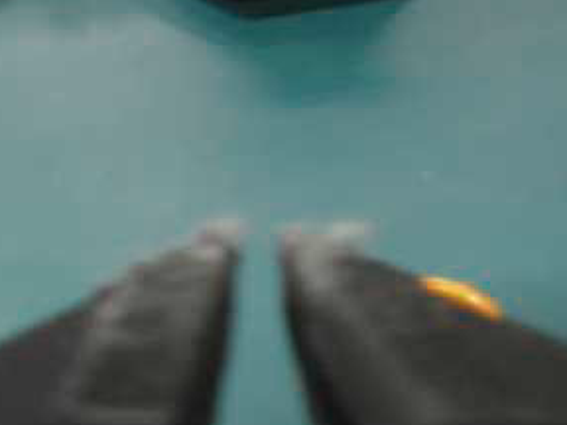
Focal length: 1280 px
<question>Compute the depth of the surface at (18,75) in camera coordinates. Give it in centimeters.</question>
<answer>Around 62.6 cm.</answer>
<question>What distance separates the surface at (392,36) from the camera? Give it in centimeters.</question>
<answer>59.5 cm from the camera.</answer>
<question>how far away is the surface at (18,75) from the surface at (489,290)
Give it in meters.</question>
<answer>0.269 m or so.</answer>
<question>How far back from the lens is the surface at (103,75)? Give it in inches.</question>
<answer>Close to 24.2 in.</answer>
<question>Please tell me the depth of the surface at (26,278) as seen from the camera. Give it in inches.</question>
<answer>Depth: 21.0 in.</answer>
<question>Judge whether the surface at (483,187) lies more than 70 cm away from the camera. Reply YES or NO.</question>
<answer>NO</answer>
